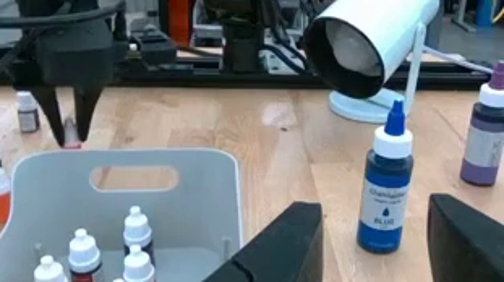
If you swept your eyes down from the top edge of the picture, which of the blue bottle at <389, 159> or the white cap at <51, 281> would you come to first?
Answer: The blue bottle.
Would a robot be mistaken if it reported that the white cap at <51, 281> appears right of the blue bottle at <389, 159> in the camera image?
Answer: Yes.
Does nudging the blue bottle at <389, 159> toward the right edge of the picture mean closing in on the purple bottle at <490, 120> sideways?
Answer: Yes.
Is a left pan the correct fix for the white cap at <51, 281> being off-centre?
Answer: Yes.
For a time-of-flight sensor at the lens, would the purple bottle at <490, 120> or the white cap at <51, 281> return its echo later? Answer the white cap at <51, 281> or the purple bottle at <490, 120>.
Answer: The purple bottle.
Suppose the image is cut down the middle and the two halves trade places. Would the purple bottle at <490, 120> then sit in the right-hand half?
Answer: No.
